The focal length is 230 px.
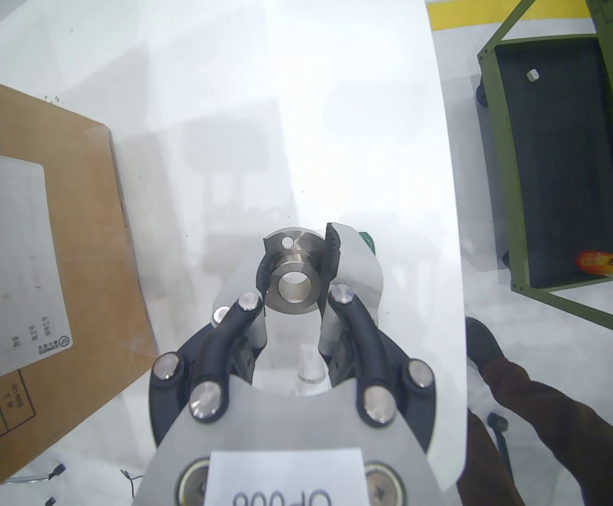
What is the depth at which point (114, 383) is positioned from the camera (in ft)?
0.57

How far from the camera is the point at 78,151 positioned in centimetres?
18.0

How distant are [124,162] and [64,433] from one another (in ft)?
0.71

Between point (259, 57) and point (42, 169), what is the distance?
0.18 metres

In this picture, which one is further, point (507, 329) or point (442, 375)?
point (507, 329)

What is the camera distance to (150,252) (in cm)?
21.5

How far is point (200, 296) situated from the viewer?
0.21 m

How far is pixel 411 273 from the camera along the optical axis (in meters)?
0.17

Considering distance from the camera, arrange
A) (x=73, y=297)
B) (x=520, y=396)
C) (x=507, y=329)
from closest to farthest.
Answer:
(x=73, y=297)
(x=520, y=396)
(x=507, y=329)

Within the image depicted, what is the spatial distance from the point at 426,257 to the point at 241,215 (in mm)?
151

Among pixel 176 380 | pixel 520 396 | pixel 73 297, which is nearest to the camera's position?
pixel 176 380

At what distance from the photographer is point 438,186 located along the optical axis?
0.16m

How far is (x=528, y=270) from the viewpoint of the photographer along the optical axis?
0.54 m

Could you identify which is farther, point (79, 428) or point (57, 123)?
point (79, 428)

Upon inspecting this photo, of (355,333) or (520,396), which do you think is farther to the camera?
(520,396)

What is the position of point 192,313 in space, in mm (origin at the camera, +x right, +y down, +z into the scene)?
(-95, 62, 213)

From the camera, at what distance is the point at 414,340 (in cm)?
17.6

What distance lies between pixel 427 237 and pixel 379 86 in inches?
4.64

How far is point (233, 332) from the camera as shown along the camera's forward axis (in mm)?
77

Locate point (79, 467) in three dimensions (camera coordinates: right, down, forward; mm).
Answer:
(-1219, 1265, 1154)

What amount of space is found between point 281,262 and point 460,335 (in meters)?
0.15

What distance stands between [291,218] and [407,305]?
114 mm

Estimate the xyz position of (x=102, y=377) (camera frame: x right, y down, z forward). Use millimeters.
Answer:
(-145, 100, 168)
